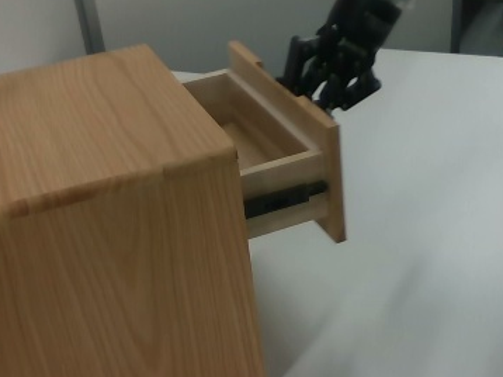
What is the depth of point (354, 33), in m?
0.978
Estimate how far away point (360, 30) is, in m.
0.977
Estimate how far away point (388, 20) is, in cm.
98.1
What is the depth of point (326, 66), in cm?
100.9
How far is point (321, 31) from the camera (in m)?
1.002
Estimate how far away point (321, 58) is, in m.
1.006
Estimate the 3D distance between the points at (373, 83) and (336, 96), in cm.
4.9
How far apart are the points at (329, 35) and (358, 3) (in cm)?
5.0
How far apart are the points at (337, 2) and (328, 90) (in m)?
0.108
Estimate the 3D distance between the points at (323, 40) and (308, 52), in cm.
2.3
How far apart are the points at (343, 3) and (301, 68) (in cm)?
8.6
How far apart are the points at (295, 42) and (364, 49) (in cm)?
8.6
